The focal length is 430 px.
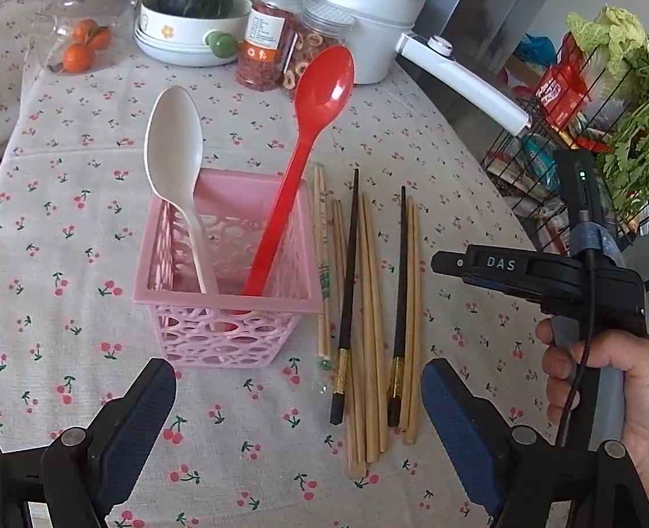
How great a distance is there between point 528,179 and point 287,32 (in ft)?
1.531

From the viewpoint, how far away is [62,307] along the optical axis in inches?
7.68

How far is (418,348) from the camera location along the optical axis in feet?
0.885

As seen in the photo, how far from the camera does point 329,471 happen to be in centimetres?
20.2

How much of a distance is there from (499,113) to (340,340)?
0.384 m

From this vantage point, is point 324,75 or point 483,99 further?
point 483,99

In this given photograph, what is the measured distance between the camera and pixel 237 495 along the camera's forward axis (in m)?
0.175

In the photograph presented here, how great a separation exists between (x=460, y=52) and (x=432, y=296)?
2.421 ft

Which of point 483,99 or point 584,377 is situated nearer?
point 584,377

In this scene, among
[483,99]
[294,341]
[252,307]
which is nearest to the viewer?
[252,307]

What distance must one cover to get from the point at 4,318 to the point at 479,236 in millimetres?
463

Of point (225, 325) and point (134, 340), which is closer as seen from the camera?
point (225, 325)

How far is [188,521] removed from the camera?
0.509 feet

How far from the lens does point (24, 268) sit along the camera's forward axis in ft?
0.639

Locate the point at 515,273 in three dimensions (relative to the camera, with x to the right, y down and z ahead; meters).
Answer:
(0.115, 0.006, 0.191)

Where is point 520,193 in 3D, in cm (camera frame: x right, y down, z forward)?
(36.2, -12.9, 57.4)

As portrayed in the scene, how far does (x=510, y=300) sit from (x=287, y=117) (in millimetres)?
323

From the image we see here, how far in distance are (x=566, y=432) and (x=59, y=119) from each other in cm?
51.1

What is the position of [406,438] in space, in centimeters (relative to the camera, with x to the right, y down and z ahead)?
(6.0, 12.4, 22.7)

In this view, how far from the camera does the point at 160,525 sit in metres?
0.147

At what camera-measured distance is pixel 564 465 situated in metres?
0.053

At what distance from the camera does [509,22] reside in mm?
810

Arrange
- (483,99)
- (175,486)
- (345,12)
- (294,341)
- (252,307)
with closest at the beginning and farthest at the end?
(252,307)
(175,486)
(294,341)
(345,12)
(483,99)
